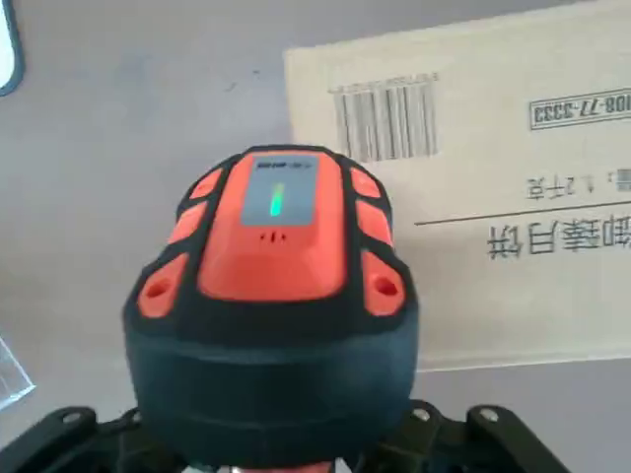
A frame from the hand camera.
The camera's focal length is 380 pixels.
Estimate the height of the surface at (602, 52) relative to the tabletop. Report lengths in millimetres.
approx. 234 mm
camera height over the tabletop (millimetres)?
approx. 458 mm
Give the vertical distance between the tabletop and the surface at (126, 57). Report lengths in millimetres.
approx. 0 mm
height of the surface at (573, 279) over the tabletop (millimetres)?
approx. 236 mm
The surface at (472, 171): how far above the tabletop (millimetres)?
approx. 235 mm
